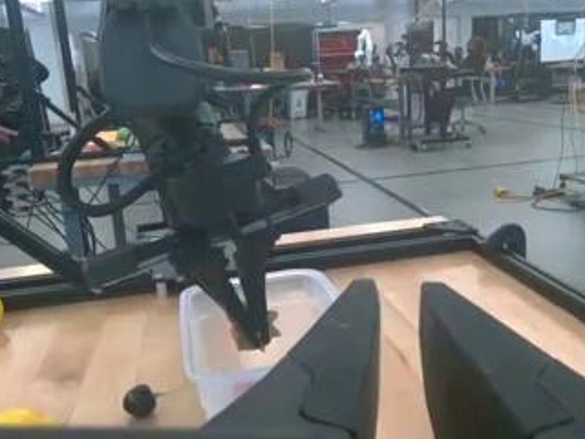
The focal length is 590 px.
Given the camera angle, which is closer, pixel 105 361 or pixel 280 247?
pixel 105 361

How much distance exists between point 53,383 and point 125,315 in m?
0.15

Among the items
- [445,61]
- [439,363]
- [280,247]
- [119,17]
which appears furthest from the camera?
[445,61]

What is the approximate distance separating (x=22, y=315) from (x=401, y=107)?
4807 millimetres

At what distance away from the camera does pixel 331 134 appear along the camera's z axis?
535.7cm

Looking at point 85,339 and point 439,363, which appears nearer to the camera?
point 439,363

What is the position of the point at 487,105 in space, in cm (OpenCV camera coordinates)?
(177.2, -103.9, 528.2)

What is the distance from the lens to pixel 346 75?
5227 mm

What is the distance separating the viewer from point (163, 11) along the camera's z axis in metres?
0.37

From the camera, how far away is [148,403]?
49.3 centimetres

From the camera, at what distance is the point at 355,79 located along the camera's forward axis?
205.91 inches

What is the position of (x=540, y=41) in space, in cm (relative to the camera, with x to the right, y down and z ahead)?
(217.6, -156.6, 505.4)

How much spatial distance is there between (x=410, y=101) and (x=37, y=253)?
15.666 feet

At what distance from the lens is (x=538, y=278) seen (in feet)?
2.13

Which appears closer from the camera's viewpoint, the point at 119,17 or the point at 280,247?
the point at 119,17

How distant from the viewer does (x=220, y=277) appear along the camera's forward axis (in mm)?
424

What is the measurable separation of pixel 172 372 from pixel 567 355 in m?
0.36

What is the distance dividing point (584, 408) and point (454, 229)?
31.31 inches

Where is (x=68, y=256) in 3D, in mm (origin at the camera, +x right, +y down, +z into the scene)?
(-274, 46, 754)

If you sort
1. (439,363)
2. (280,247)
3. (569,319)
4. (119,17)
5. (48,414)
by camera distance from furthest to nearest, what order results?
(280,247)
(569,319)
(48,414)
(119,17)
(439,363)

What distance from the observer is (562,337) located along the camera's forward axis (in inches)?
21.21

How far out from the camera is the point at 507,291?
2.151 ft
